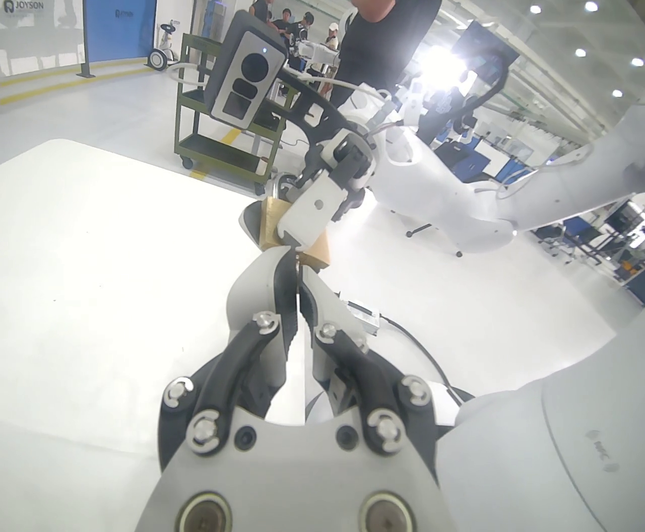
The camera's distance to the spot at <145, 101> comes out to 235.1 centimeters.
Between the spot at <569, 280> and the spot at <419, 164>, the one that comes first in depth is the spot at <419, 164>.
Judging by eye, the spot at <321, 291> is 11.3 centimeters from the camera.
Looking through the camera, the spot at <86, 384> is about 23.5 centimeters away.
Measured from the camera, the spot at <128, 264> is 35.0 centimeters away.
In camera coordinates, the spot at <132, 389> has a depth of 24.8 centimeters.
